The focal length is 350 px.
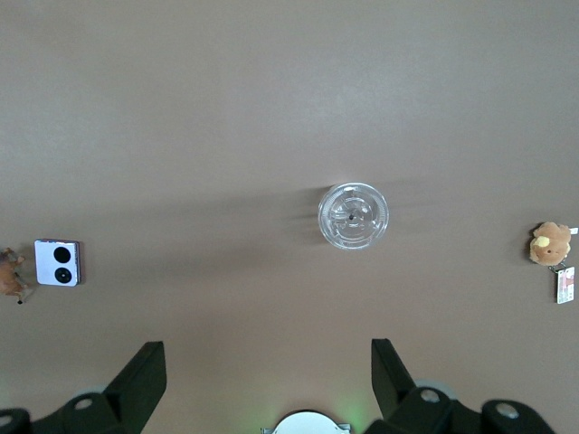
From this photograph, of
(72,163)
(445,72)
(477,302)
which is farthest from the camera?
(477,302)

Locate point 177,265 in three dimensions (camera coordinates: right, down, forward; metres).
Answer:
(-0.214, 0.088, 0.656)

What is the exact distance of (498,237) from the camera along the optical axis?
635 mm

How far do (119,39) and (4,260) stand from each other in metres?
0.454

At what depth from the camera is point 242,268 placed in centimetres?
65.6

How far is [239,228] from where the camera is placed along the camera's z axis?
25.14 inches

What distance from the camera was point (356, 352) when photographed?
691mm

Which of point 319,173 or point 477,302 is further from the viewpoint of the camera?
point 477,302

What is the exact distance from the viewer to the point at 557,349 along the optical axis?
683mm

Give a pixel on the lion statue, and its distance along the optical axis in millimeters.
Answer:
(12, 273), 644 millimeters

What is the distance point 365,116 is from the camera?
59.2cm

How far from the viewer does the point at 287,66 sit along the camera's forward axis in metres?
0.576

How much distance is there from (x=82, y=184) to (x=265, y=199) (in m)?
0.331

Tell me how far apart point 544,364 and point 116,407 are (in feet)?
2.749

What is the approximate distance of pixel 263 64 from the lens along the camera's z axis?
0.576 meters

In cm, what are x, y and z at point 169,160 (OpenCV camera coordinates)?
(-21.5, -10.2, 61.4)

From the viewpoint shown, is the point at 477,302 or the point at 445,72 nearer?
the point at 445,72

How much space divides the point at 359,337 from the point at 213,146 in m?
0.456
